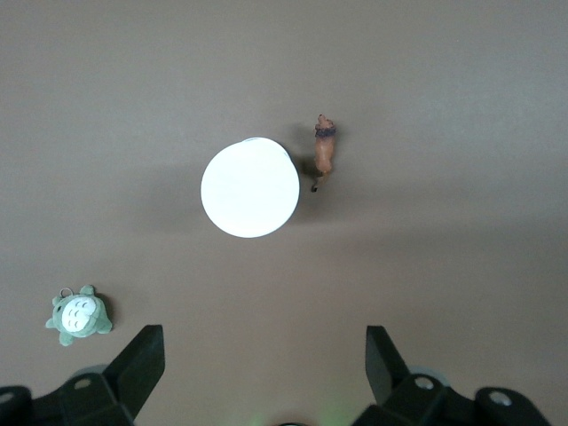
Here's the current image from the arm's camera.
From the lens, the grey-green plush at (81, 314) is about 62.4 centimetres away.
The distance separating point (200, 250) and the grey-green plush at (81, 314) is roughly 24.3 centimetres.
The z-distance from the camera to point (244, 135) is 61.0 centimetres.
From the look of it, point (195, 393) is 69.9 centimetres from the camera.
A string stretched from point (194, 67) to point (130, 369) would measure 57.6 centimetres.
The z-distance from the camera to point (363, 243) is 64.2 centimetres.
